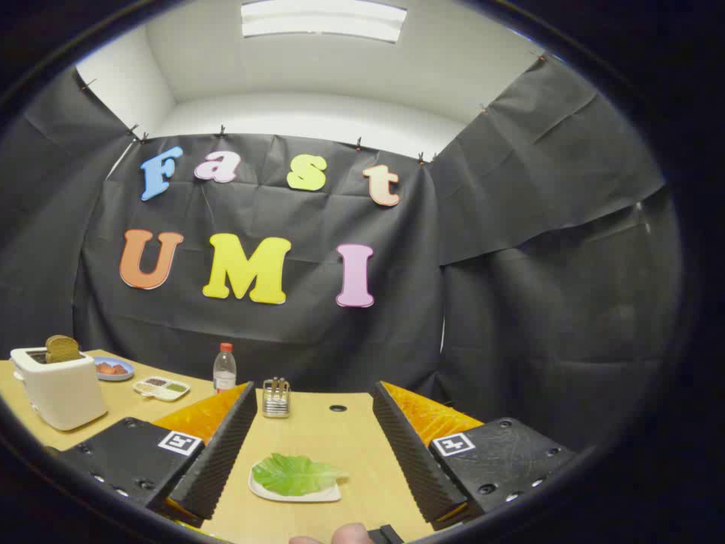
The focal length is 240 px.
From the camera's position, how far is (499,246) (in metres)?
0.808

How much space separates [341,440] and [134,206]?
139.3cm

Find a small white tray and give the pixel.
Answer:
(293, 496)

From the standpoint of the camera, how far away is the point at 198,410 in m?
0.081

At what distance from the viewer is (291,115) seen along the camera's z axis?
1235mm

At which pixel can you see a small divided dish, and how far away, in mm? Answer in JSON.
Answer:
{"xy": [161, 387], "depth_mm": 450}

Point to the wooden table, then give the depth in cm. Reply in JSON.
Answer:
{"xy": [319, 426], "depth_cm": 48.0}

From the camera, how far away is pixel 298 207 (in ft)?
3.449

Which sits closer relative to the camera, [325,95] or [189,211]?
[189,211]

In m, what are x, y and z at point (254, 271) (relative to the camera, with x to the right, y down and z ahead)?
(-0.443, -0.003, 0.933)

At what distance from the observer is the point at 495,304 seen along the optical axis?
78.7cm

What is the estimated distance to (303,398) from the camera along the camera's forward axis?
66.1 cm

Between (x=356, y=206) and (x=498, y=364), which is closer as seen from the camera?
(x=498, y=364)

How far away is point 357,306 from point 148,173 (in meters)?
1.357

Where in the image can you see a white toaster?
(60,387)

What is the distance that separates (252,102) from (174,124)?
0.588 metres

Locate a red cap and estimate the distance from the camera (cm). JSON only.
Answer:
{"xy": [226, 347], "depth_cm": 52.7}

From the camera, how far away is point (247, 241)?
948 mm

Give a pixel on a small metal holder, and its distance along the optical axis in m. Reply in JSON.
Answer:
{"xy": [276, 398], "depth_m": 0.520}

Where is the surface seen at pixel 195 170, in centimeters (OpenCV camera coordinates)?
(-81.7, -60.6, 90.8)

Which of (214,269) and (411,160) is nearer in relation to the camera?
(214,269)

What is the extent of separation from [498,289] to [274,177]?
1.113 m

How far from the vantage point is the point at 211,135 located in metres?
0.963
